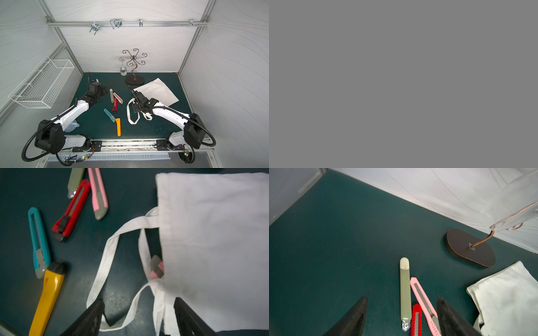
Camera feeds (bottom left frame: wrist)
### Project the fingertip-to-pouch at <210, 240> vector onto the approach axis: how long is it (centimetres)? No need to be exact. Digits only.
11

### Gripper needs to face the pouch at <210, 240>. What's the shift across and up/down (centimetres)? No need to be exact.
right by 14, then up by 2

